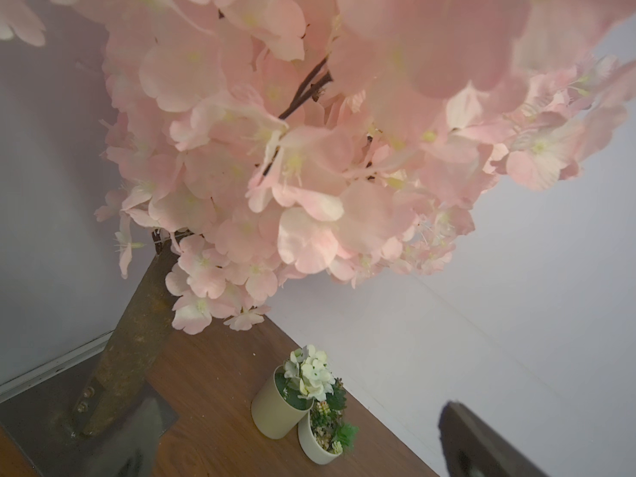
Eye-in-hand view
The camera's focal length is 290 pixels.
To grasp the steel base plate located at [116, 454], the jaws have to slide left.
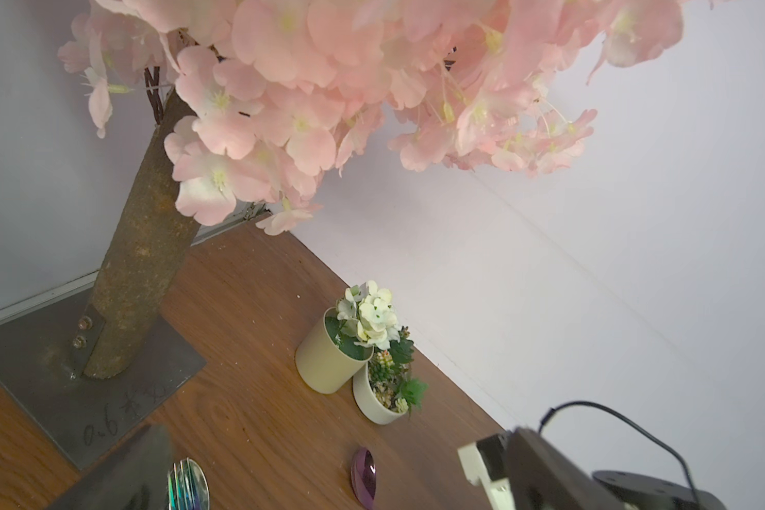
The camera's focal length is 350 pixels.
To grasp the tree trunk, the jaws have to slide left.
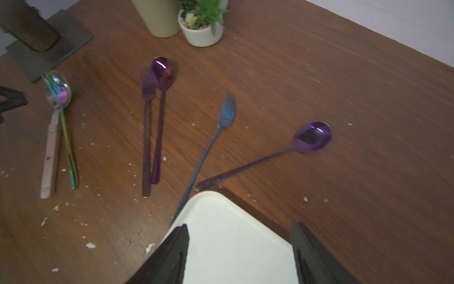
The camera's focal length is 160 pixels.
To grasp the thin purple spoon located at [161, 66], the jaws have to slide left.
